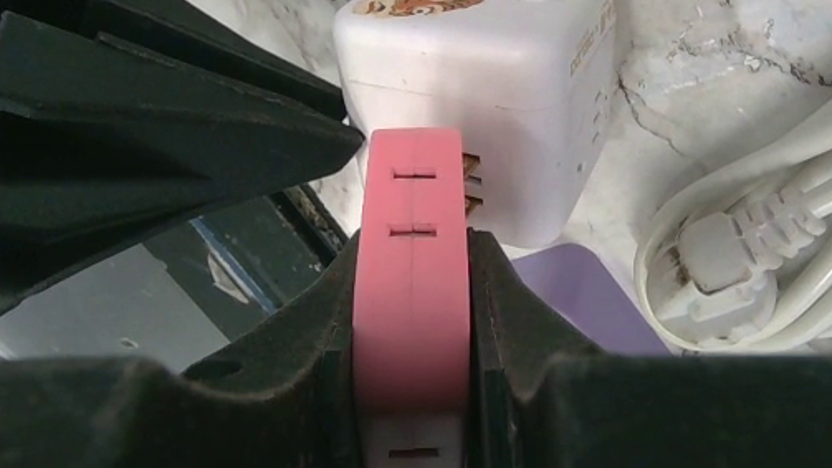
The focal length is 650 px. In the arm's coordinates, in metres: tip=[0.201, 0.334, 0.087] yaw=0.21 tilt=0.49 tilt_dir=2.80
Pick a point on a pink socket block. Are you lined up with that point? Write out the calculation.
Pink socket block: pixel (412, 263)
Where the gripper would land: (536, 95)
Error right in the image ≈ 0.016 m, ignoring height (the point only appears left of the landing spot because of the viewpoint)
Error up in the image ≈ 0.032 m, ignoring height (the point only appears below the landing spot because of the viewpoint)
Image right, in the arm's axes = (cos(yaw), sin(yaw)) = (cos(0.21), sin(0.21)) = (0.978, 0.208)
Image up, in the arm's axes = (-sin(yaw), cos(yaw)) = (-0.208, 0.978)
Move = error right · image right + error up · image up = 0.016 · (0.978, 0.208) + 0.032 · (-0.208, 0.978) = (0.009, 0.035) m
New position = tip + move = (0.201, 0.334) + (0.009, 0.035) = (0.210, 0.369) m
Distance to move = √(0.009² + 0.035²) = 0.036 m
Lined up (within 0.02 m)? 0.036 ≥ 0.02, so no
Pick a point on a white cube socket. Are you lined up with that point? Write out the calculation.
White cube socket: pixel (482, 40)
Where the gripper would land: (536, 95)
Error right in the image ≈ 0.007 m, ignoring height (the point only appears left of the landing spot because of the viewpoint)
Error up in the image ≈ 0.046 m
Image right, in the arm's axes = (cos(yaw), sin(yaw)) = (cos(0.21), sin(0.21)) = (0.978, 0.208)
Image up, in the arm's axes = (-sin(yaw), cos(yaw)) = (-0.208, 0.978)
Move = error right · image right + error up · image up = 0.007 · (0.978, 0.208) + 0.046 · (-0.208, 0.978) = (-0.003, 0.046) m
New position = tip + move = (0.201, 0.334) + (-0.003, 0.046) = (0.198, 0.380) m
Distance to move = √((-0.003)² + 0.046²) = 0.046 m
Lined up (within 0.02 m)? 0.046 ≥ 0.02, so no
